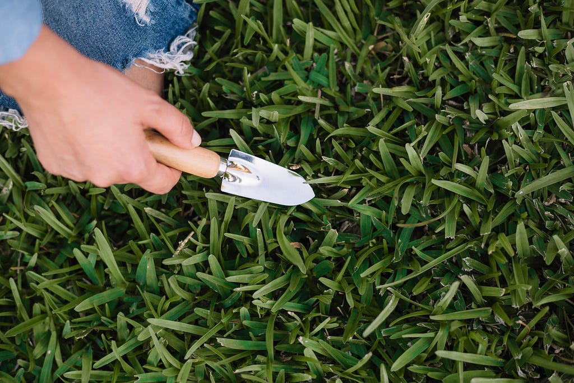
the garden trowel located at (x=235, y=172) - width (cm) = 4.0
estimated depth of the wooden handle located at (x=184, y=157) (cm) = 49.8
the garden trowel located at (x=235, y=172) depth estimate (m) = 0.534
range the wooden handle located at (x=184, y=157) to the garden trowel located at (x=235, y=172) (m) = 0.057
